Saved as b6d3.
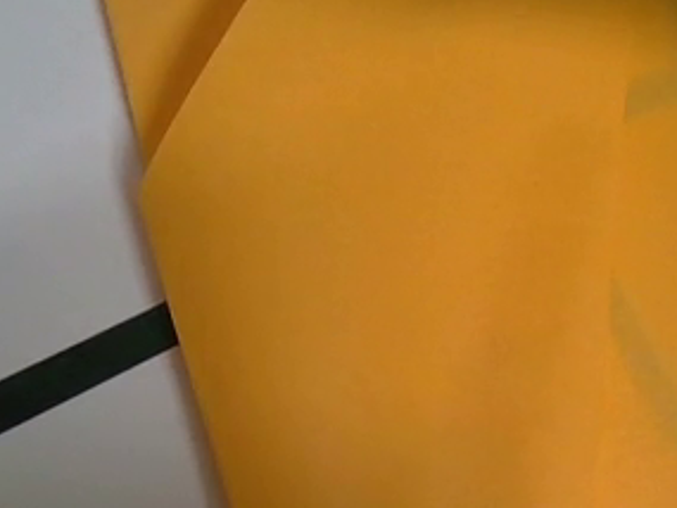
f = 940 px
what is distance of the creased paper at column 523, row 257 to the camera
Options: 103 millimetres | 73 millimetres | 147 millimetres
103 millimetres
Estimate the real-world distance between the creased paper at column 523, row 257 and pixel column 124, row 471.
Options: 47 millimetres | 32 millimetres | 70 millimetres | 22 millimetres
47 millimetres
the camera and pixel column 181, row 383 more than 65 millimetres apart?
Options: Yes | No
Yes
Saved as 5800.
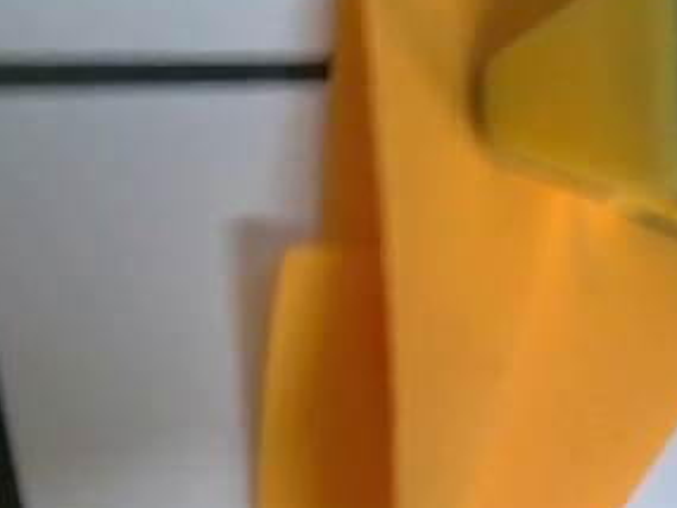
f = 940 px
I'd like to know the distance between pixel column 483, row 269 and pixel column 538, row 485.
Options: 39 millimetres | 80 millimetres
39 millimetres
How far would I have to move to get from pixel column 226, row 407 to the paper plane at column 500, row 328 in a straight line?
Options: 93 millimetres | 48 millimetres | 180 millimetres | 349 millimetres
48 millimetres
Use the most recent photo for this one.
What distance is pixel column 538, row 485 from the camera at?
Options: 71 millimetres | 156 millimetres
156 millimetres
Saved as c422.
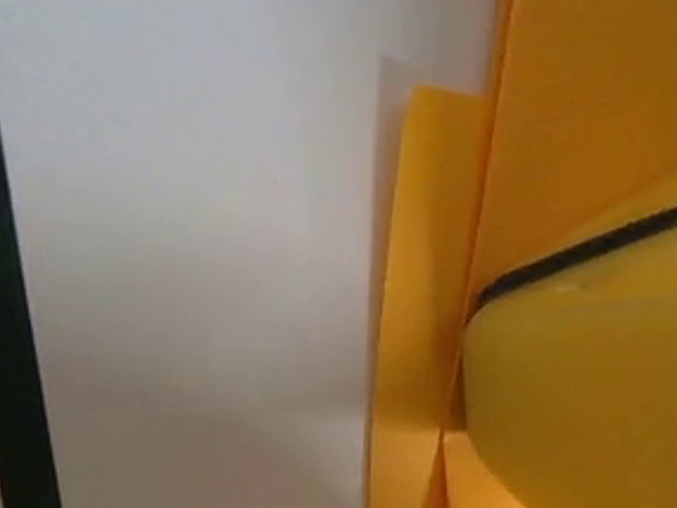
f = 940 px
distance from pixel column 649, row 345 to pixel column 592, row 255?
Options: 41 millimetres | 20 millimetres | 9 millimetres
20 millimetres
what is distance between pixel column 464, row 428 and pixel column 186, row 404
27 millimetres
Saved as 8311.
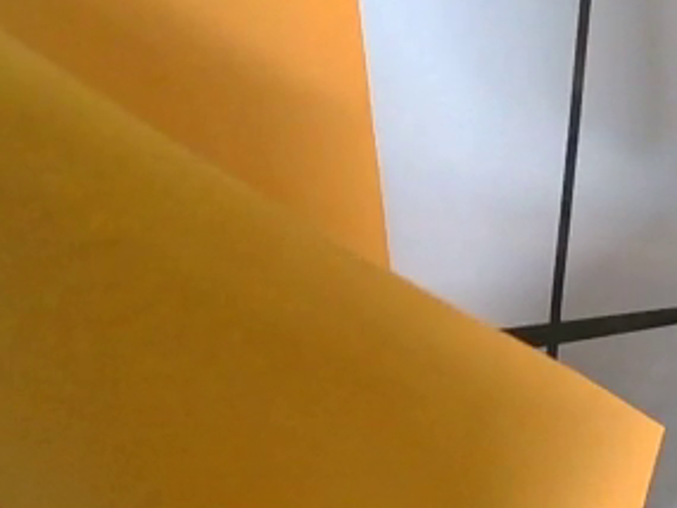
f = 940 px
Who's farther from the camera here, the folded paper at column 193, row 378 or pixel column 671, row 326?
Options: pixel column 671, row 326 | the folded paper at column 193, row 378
pixel column 671, row 326
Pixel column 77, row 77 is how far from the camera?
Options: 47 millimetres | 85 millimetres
85 millimetres
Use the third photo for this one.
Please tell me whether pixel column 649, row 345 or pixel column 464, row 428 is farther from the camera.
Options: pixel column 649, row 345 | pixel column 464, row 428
pixel column 464, row 428
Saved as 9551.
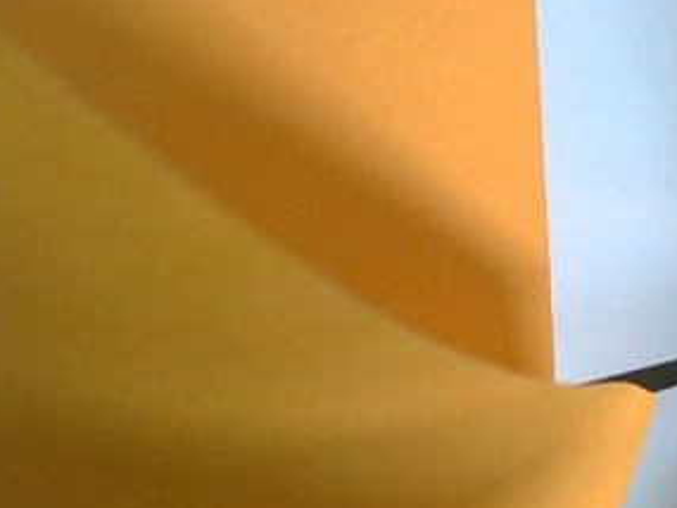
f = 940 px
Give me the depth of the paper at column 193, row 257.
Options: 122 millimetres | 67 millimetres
67 millimetres
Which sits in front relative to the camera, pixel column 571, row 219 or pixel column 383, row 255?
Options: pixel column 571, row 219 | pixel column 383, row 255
pixel column 383, row 255
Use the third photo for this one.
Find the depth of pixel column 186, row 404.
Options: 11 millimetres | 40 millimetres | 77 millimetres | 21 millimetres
77 millimetres
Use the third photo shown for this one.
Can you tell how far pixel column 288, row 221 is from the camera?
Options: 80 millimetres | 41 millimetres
80 millimetres
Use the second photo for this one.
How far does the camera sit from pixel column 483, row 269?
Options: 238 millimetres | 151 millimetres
151 millimetres
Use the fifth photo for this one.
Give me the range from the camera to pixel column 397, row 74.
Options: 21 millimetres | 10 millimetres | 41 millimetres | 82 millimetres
82 millimetres
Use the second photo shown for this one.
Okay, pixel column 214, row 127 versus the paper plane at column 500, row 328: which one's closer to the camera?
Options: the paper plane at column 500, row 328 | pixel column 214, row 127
pixel column 214, row 127
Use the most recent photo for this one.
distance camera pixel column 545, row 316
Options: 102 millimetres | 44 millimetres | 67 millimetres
102 millimetres
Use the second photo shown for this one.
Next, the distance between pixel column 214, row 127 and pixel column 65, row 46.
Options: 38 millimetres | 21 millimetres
21 millimetres
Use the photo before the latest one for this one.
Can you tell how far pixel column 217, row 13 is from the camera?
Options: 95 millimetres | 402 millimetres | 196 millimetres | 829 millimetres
95 millimetres
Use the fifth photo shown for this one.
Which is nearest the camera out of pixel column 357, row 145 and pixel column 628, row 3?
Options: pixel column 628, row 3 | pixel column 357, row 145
pixel column 357, row 145
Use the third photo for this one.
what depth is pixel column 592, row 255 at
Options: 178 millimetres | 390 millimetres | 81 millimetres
81 millimetres
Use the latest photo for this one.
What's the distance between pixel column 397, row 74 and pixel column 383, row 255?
15 millimetres
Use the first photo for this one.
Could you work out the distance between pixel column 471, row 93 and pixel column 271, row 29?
23 millimetres
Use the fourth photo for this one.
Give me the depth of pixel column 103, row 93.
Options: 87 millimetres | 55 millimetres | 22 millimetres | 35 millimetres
87 millimetres
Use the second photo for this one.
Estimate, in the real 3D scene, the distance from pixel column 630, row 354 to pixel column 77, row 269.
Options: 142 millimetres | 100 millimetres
100 millimetres
